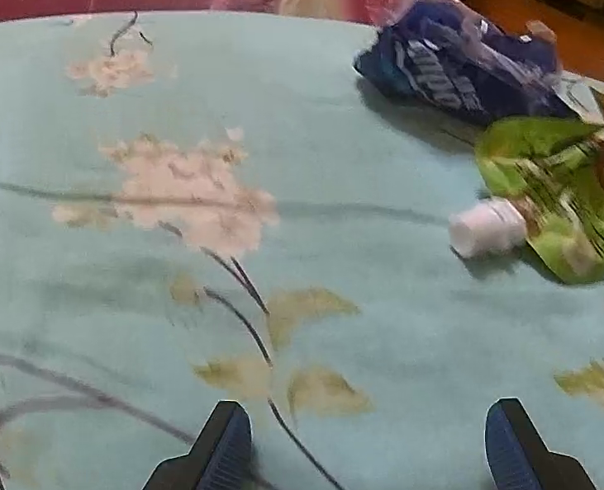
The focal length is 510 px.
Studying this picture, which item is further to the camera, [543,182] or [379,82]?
[379,82]

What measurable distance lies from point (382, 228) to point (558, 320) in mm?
70

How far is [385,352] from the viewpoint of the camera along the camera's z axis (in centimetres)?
14.7

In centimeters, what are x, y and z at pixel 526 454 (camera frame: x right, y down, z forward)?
(4.2, 4.0, 8.7)

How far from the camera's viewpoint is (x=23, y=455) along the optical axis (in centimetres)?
11.1

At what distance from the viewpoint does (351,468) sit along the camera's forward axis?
0.122m

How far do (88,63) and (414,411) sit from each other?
21.5 cm

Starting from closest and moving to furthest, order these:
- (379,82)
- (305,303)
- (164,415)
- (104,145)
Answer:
1. (164,415)
2. (305,303)
3. (104,145)
4. (379,82)

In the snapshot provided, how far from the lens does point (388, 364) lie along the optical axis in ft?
0.474

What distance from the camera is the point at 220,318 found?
147mm

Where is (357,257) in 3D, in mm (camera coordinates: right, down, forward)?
(18, 4, 169)

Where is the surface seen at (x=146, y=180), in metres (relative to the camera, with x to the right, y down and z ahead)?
(-0.056, -0.024, 0.180)

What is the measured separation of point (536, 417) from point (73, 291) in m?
0.144

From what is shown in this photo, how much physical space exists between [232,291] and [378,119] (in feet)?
0.367

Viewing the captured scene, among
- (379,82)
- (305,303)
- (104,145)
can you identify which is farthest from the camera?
(379,82)

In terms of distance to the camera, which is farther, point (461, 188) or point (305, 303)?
point (461, 188)

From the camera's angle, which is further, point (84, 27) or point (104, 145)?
point (84, 27)

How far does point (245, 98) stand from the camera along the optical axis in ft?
0.722

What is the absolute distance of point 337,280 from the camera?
0.162 m

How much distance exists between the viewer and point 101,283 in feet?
0.485

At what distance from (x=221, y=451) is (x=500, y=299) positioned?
0.111 metres

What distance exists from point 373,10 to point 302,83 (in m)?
0.516

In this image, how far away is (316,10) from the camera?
54.6 cm
